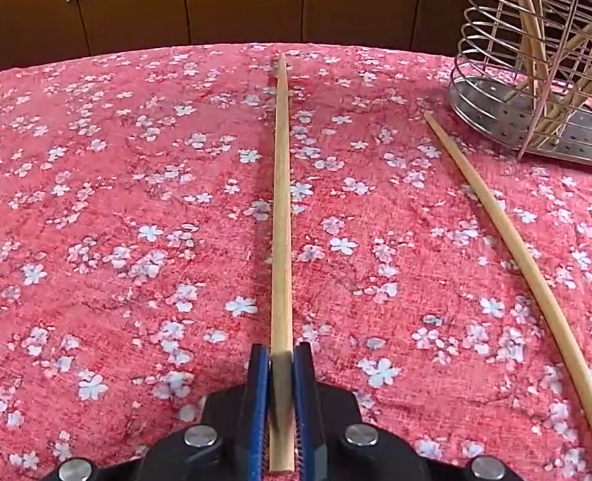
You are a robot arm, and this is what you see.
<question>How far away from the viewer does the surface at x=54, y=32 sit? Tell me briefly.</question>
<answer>1.084 m or so.</answer>
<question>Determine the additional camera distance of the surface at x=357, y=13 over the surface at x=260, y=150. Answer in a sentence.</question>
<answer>My estimate is 0.935 m.</answer>
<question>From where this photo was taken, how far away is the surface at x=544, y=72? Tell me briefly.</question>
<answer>Maybe 0.178 m.</answer>
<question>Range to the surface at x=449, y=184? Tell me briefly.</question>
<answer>Approximately 0.185 m.</answer>
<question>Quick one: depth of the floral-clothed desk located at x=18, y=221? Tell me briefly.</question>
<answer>Close to 0.161 m.</answer>
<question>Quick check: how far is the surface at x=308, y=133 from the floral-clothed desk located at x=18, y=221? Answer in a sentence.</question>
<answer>The distance is about 0.152 m.</answer>
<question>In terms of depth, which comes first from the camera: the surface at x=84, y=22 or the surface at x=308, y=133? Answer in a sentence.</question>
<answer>I'd say the surface at x=308, y=133.</answer>
